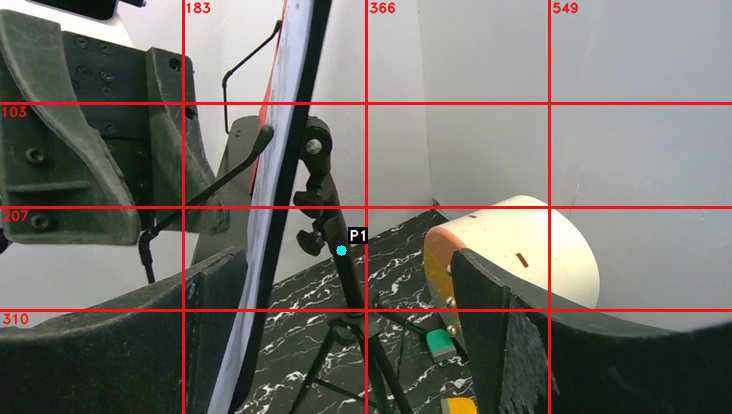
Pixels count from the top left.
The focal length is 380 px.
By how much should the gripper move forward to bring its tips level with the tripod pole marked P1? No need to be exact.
122 mm.
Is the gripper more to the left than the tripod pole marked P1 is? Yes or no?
No.
